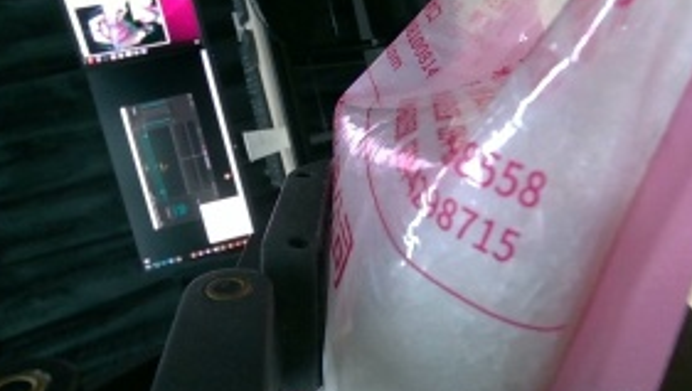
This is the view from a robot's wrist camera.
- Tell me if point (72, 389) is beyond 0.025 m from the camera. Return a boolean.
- True
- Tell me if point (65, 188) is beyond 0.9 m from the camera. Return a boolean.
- True
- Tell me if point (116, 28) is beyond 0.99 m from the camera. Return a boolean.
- True
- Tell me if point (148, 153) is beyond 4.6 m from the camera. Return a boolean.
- False
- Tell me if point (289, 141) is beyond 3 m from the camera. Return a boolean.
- False
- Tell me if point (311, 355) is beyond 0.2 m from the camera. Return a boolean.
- False
